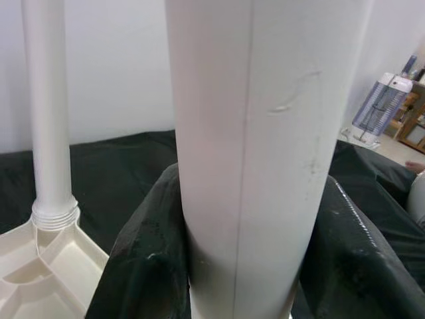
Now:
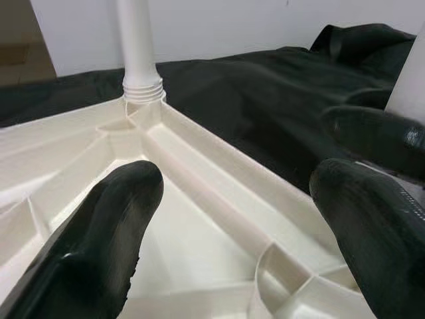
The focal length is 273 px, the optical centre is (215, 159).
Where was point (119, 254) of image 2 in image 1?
on the gripper
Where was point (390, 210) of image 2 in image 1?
on the gripper
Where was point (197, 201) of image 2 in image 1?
out of view
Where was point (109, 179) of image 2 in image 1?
on the gripper
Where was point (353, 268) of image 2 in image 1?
on the gripper
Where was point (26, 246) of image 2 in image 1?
out of view
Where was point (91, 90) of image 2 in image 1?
out of view
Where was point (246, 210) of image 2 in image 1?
out of view
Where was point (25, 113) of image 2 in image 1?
out of view
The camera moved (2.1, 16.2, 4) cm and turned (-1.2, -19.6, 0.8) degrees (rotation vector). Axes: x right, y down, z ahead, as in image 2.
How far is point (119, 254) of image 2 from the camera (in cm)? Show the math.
Same point in image 1: it moves with the camera, so can't triangulate
Estimated depth ≈ 6.6 cm
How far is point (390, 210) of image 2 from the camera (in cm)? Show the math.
Same point in image 1: it moves with the camera, so can't triangulate
Estimated depth ≈ 6.3 cm
